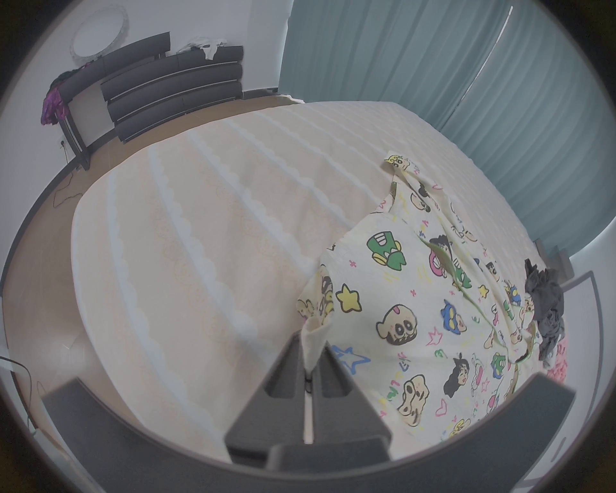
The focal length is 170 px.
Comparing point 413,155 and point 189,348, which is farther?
point 413,155

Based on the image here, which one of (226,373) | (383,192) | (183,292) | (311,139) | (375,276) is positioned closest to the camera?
(226,373)

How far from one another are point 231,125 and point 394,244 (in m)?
0.35

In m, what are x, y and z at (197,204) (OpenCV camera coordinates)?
(-0.124, -0.048, 0.163)

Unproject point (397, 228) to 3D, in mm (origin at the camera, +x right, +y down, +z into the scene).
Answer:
(112, -24, 194)

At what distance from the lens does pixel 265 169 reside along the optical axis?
0.21 meters

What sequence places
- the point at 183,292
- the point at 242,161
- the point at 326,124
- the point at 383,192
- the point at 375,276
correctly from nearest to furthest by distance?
the point at 183,292 < the point at 375,276 < the point at 242,161 < the point at 383,192 < the point at 326,124

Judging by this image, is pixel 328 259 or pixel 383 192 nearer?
pixel 328 259

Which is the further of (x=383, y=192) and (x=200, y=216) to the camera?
(x=383, y=192)

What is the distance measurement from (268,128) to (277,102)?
1.79m

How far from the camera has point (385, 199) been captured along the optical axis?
231 millimetres

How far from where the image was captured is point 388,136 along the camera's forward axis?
382 mm

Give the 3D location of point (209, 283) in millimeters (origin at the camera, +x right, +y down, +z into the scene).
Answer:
(-85, 31, 129)

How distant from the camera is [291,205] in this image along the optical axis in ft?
0.62

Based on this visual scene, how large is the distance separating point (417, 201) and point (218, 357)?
0.32m

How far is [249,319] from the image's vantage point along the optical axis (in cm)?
12.3

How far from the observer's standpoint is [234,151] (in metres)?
0.22

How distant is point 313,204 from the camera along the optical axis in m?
0.20

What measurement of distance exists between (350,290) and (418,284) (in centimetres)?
9.2

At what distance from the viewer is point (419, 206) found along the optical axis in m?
0.23

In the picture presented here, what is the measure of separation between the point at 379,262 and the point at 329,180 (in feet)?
0.44

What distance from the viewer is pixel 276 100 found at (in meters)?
1.46

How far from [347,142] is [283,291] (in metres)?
0.32
